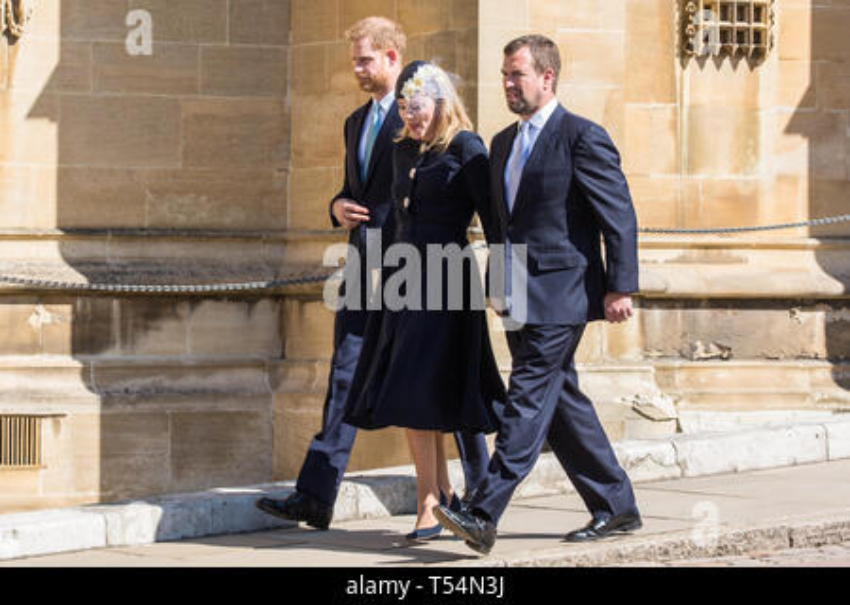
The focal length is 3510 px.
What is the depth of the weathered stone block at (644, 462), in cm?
1575.8
